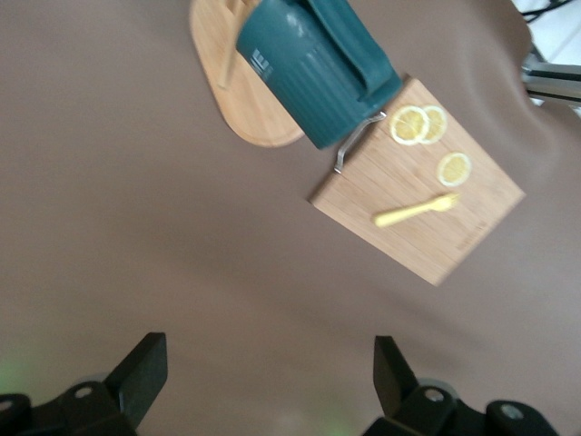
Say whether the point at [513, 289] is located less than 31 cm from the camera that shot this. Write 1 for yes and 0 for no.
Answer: 0
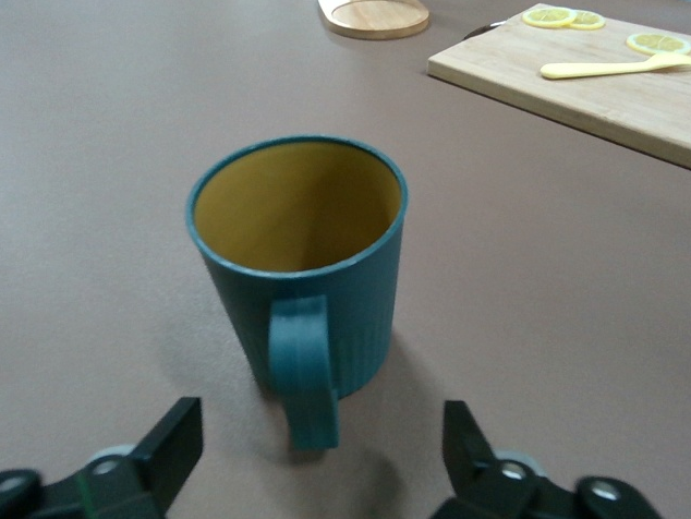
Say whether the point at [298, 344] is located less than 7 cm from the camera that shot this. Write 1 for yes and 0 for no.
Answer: 0
